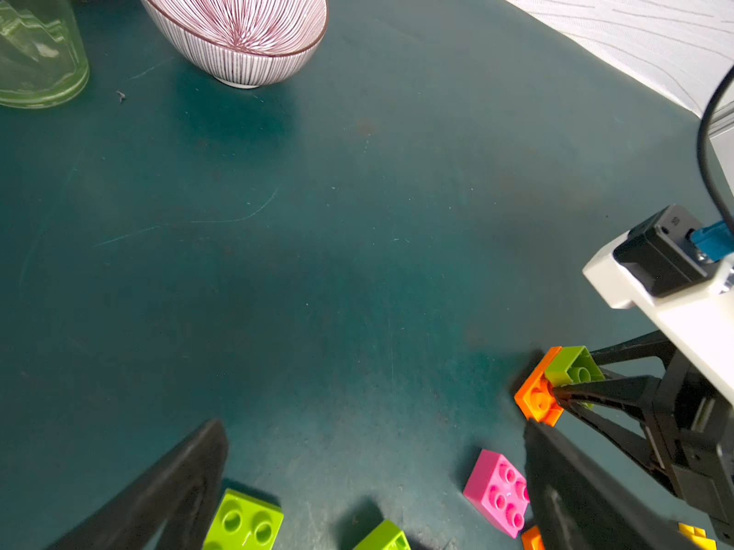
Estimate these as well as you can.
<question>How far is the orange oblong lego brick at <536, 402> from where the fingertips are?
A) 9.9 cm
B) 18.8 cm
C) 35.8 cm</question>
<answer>B) 18.8 cm</answer>
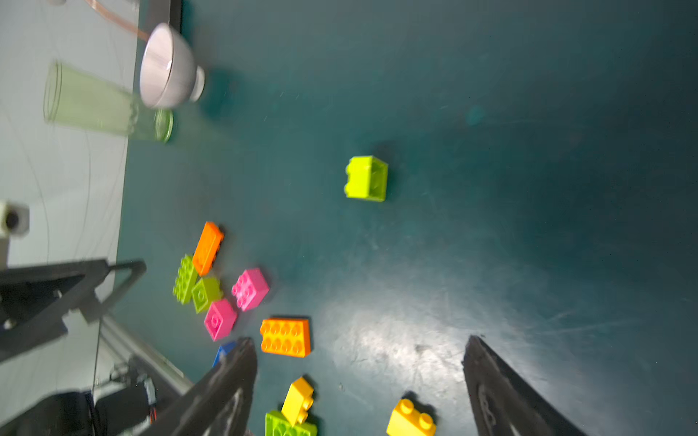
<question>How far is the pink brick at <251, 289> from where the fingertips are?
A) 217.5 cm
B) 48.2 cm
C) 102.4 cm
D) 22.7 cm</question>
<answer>D) 22.7 cm</answer>
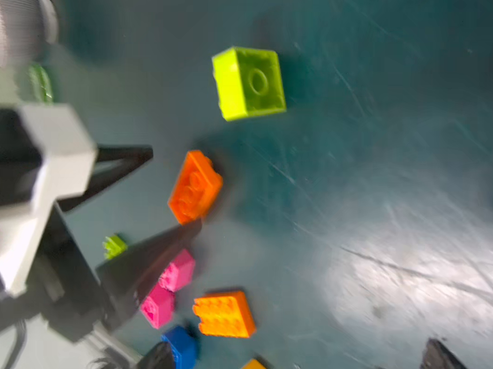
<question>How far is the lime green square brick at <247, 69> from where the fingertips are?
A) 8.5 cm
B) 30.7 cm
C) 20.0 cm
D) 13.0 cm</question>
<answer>D) 13.0 cm</answer>
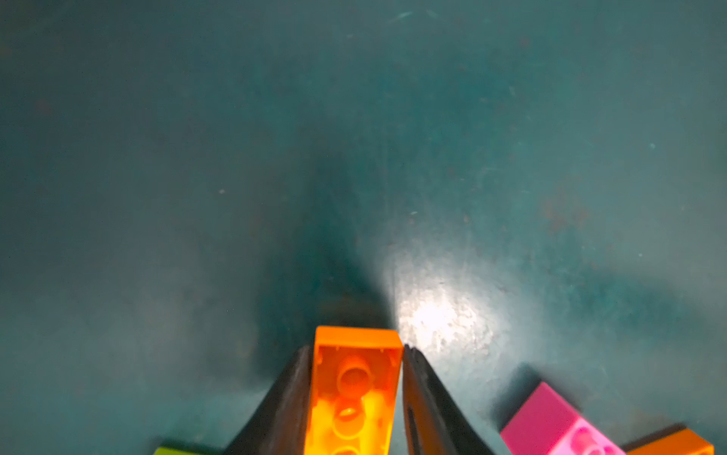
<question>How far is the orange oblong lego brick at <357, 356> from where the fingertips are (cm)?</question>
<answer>1.6 cm.</answer>
